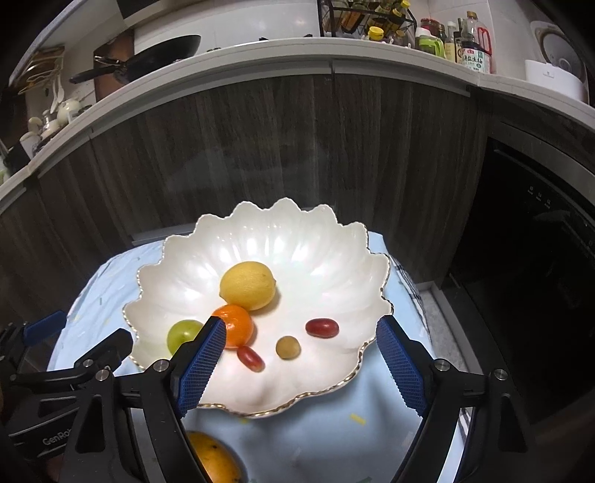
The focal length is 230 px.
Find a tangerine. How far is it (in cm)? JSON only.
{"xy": [236, 326], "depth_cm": 20.7}
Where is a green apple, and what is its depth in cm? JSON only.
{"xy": [180, 334], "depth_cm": 18.3}
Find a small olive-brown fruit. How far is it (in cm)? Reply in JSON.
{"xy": [287, 347], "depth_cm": 20.2}
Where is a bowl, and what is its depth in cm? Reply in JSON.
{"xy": [316, 241], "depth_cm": 30.3}
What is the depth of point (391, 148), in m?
0.45
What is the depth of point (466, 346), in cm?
56.4
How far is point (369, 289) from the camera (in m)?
0.22
